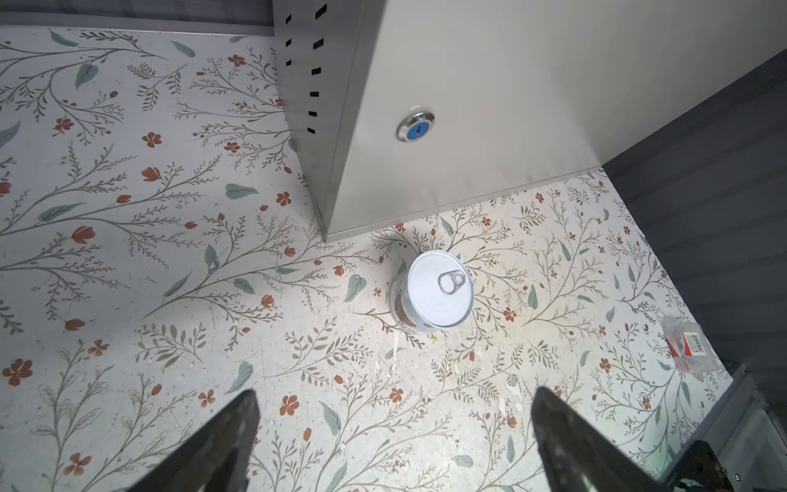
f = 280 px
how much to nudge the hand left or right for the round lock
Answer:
Right 18 mm.
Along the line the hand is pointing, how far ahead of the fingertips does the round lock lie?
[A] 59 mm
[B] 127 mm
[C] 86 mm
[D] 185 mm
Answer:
B
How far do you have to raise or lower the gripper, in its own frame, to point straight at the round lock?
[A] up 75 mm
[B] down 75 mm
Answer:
A
